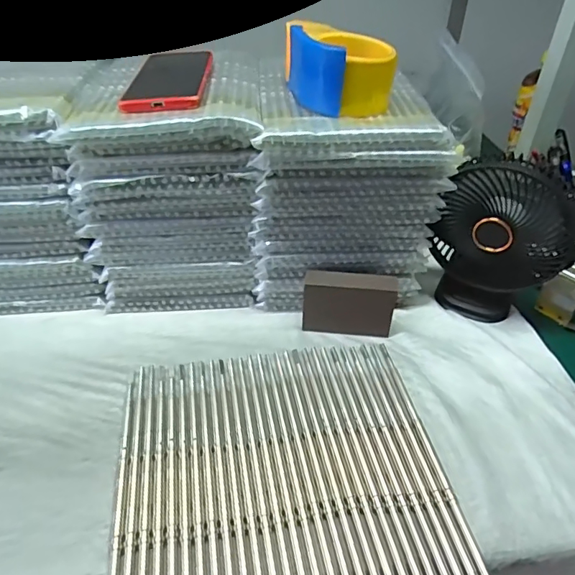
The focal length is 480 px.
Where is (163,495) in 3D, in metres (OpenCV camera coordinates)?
(-0.098, 0.165, 0.383)

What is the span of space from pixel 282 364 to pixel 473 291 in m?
0.261

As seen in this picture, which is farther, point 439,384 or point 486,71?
point 486,71

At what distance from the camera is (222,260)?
0.540 meters

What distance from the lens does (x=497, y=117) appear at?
950mm

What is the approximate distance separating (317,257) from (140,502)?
29.1 cm

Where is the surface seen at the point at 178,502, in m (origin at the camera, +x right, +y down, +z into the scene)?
(-0.085, 0.168, 0.377)

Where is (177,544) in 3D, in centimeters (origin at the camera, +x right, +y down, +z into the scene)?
(-8.0, 18.7, 35.2)

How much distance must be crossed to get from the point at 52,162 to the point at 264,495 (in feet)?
1.216

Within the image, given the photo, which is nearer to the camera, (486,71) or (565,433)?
(565,433)

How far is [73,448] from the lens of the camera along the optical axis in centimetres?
41.9

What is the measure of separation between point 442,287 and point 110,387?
398 millimetres

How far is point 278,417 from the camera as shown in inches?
17.64

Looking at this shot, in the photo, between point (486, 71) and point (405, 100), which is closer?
point (405, 100)

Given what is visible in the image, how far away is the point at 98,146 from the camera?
45.5 centimetres

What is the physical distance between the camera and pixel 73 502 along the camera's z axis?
1.250 ft

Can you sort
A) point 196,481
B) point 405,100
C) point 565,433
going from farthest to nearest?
point 405,100 → point 565,433 → point 196,481

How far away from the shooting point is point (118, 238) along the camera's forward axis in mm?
511

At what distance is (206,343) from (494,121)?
753 mm

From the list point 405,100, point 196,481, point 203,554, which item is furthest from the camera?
point 405,100

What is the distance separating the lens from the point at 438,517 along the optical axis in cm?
37.4

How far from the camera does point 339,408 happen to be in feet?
1.505

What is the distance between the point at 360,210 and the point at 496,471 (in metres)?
0.269
